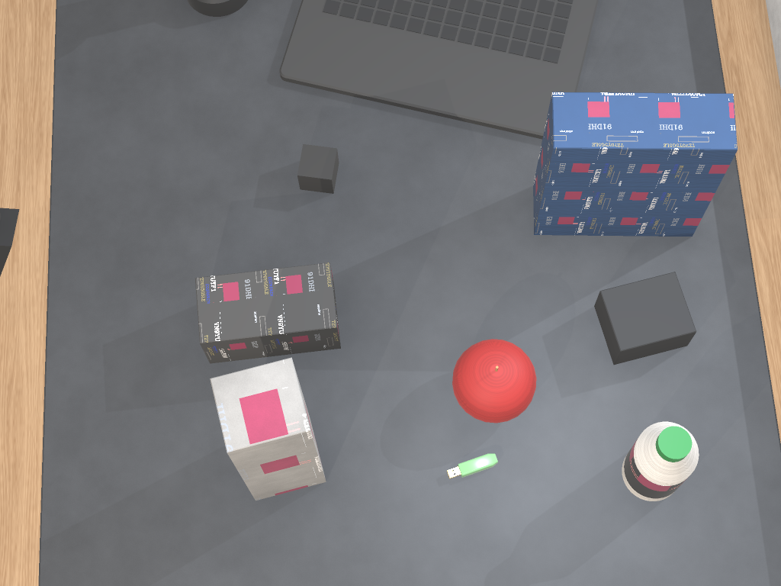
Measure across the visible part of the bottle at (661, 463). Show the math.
Actual size ≈ 5.6 cm
Edge pixels: (637, 440), (682, 483)
Apparent size = √((682 − 637)² + (483 − 440)²) = 62 px
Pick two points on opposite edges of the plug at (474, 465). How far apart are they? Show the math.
Actual size ≈ 5.0 cm
Edge pixels: (448, 475), (496, 458)
Apparent size = √((496 − 448)² + (475 − 458)²) = 51 px
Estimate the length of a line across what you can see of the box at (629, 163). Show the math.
Actual size ≈ 18.2 cm
Edge pixels: (538, 163), (729, 165)
Apparent size = √((729 − 538)² + (165 − 163)²) = 191 px
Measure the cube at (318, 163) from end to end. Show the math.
Actual size ≈ 4.7 cm
Edge pixels: (315, 191), (321, 146)
Apparent size = √((321 − 315)² + (191 − 146)²) = 45 px
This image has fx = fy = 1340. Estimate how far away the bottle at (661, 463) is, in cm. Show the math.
Depth = focal length × actual size ÷ apparent size = 1340 × 5.6 ÷ 62 = 121.0 cm
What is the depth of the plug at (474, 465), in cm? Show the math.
Depth = focal length × actual size ÷ apparent size = 1340 × 5.0 ÷ 51 = 131.4 cm
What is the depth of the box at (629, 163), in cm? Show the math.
Depth = focal length × actual size ÷ apparent size = 1340 × 18.2 ÷ 191 = 127.7 cm
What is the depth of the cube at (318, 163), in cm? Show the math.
Depth = focal length × actual size ÷ apparent size = 1340 × 4.7 ÷ 45 = 140.0 cm
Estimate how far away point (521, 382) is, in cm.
127.5
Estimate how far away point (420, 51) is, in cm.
145.8
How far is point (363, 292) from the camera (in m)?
1.380
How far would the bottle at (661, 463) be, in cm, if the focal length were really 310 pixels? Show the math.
Depth = focal length × actual size ÷ apparent size = 310 × 5.6 ÷ 62 = 28.0 cm
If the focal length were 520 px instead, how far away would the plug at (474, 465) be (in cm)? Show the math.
Depth = focal length × actual size ÷ apparent size = 520 × 5.0 ÷ 51 = 51.0 cm
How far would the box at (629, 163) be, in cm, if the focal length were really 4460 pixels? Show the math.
Depth = focal length × actual size ÷ apparent size = 4460 × 18.2 ÷ 191 = 425.0 cm
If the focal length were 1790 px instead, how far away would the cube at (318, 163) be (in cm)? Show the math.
Depth = focal length × actual size ÷ apparent size = 1790 × 4.7 ÷ 45 = 187.0 cm
